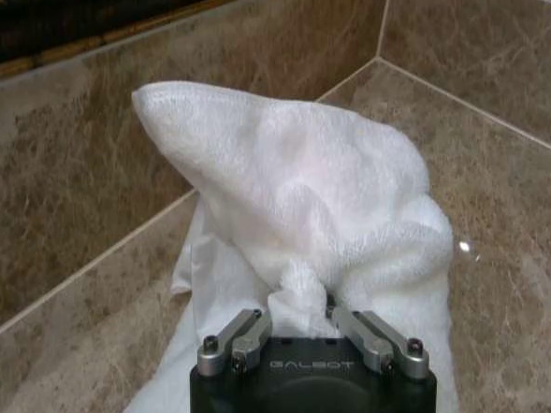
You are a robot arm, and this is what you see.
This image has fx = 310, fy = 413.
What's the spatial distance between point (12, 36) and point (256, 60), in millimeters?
182 millimeters
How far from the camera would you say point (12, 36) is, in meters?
0.166 meters
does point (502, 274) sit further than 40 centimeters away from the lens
no
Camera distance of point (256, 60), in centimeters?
29.7 centimeters
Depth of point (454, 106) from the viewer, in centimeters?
40.3 centimeters
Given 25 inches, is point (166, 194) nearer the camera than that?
yes
